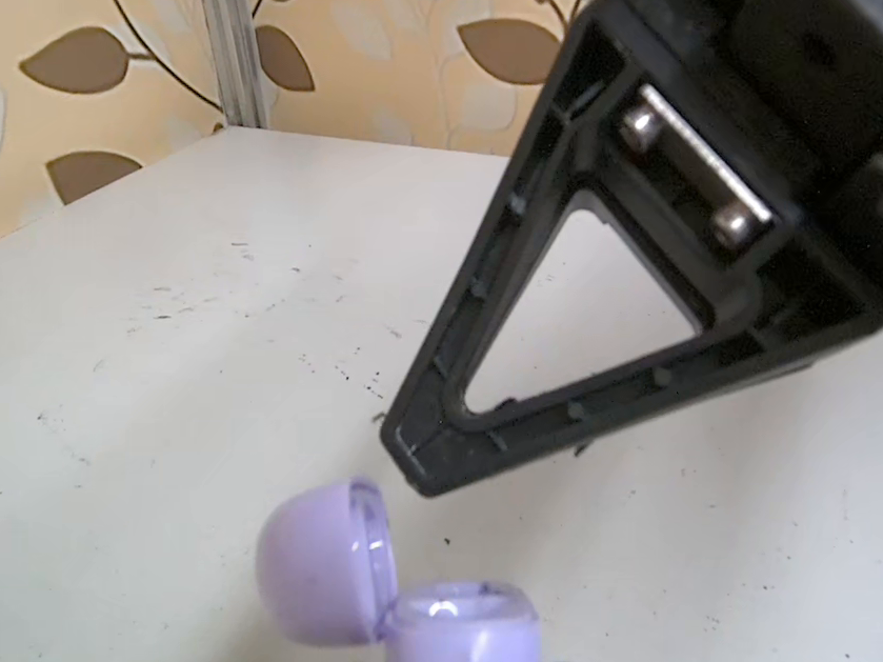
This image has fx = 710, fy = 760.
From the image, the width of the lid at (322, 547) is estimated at 2 cm.
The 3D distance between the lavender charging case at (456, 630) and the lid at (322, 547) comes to 2 cm.
